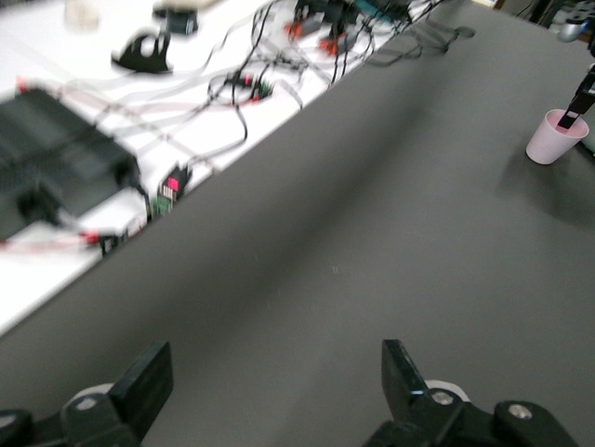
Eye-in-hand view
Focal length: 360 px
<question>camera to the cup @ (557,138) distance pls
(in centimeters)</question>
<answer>About 66.3 cm from the camera.</answer>
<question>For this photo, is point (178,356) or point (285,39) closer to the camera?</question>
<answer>Point (178,356), I think.</answer>
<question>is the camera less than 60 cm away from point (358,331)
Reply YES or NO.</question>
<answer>YES</answer>
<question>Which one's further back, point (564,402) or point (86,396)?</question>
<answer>Point (564,402).</answer>
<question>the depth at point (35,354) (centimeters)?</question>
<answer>It's about 39.2 cm away.</answer>
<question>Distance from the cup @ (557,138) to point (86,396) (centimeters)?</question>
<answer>It comes to 80.5 cm.</answer>
